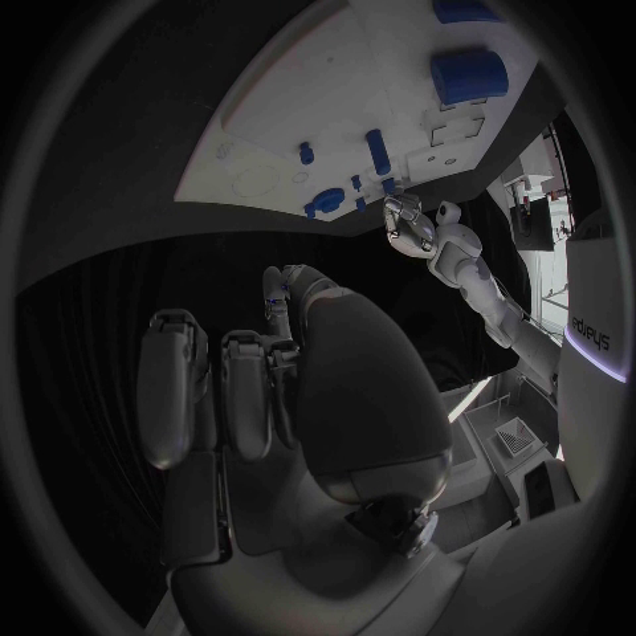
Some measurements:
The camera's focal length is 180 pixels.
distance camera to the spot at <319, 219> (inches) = 16.5
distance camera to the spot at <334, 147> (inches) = 6.1
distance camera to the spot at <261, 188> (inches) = 8.5
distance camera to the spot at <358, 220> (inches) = 22.0
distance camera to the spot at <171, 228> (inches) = 8.3
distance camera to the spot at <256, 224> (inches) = 13.5
